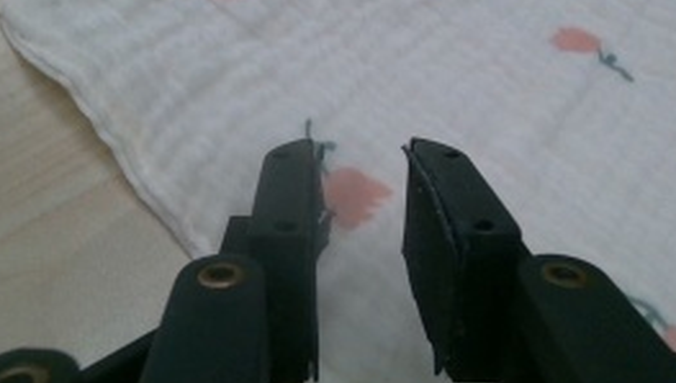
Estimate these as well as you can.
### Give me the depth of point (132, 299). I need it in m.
0.111 metres.

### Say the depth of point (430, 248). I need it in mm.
85 millimetres.

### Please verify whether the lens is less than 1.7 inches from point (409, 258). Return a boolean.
False

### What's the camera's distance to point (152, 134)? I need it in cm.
13.0 centimetres.

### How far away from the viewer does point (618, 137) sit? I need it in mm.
162 millimetres.

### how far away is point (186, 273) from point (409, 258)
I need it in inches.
1.6 inches.

